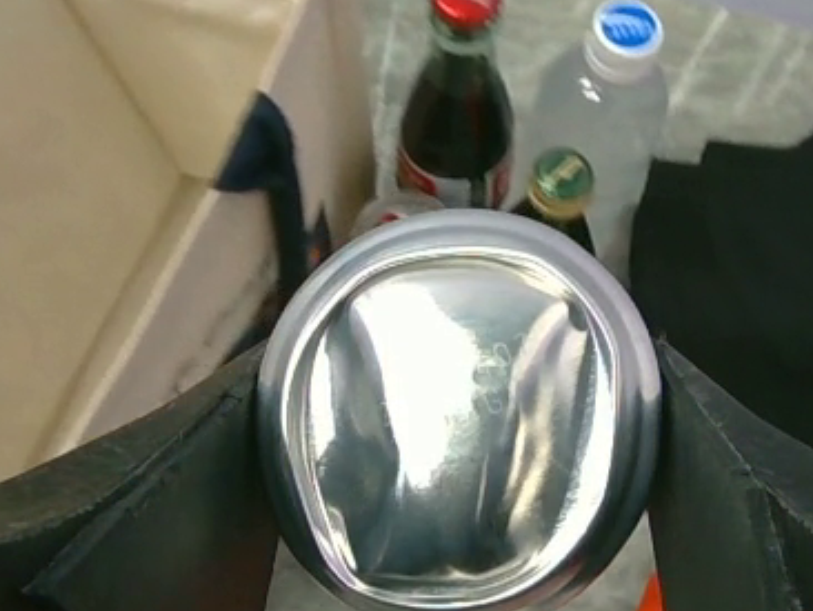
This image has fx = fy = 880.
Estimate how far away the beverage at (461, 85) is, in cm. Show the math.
True size: about 3.8 cm
Opposite edges: (417, 80), (505, 90)
Size in the image = sqrt((505 - 417)^2 + (90 - 80)^2) = 89 px
Distance = focal length * true size / size in the image = 880 * 3.8 / 89 = 37.6 cm
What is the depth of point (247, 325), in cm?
35.5
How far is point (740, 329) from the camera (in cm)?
51.8
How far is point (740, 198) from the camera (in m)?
0.552
